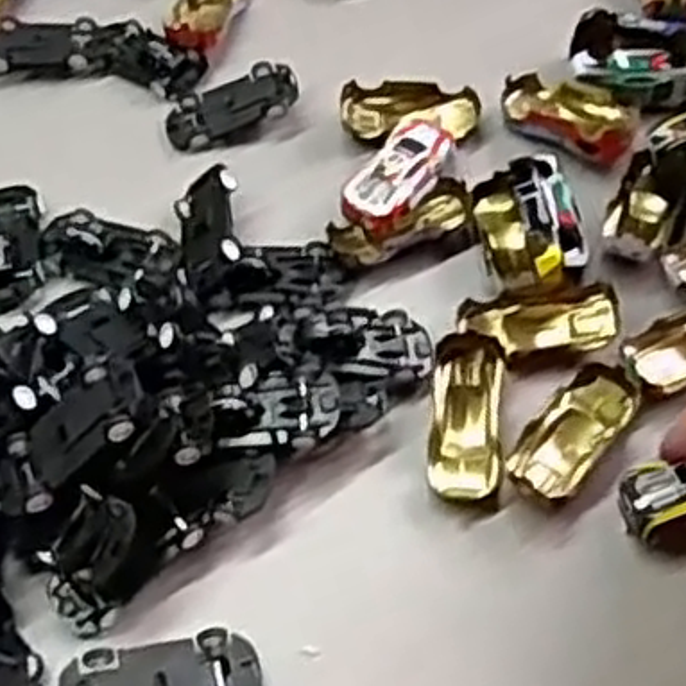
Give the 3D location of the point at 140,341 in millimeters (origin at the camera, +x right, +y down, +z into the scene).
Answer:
(-77, -1, 453)

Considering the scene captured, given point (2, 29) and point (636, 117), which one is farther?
point (2, 29)

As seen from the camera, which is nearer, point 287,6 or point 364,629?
point 364,629

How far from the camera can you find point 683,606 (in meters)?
0.413

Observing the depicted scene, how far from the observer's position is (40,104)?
57.2 cm

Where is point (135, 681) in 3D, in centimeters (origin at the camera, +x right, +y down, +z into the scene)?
(-6.8, 11.1, 40.0)

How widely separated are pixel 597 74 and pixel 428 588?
25.1 cm

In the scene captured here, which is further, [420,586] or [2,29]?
[2,29]

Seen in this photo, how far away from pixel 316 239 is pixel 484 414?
0.354 feet

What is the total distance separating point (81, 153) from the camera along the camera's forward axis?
550 mm

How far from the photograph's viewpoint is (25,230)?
0.517m

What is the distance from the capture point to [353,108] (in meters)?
0.538

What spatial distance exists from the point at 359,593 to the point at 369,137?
0.697 feet

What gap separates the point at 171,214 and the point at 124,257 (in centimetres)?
3.0

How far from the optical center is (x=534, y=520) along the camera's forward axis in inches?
17.20

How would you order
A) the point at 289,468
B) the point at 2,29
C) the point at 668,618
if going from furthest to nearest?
the point at 2,29
the point at 289,468
the point at 668,618

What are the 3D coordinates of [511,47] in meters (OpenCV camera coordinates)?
(0.083, -0.146, 0.571)

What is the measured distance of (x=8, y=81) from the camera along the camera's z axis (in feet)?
1.905

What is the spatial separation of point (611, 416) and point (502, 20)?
0.234 m

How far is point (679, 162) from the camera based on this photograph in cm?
51.3

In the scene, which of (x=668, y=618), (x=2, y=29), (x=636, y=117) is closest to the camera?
(x=668, y=618)

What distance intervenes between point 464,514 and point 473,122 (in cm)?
19.1

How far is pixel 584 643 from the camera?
0.404 meters
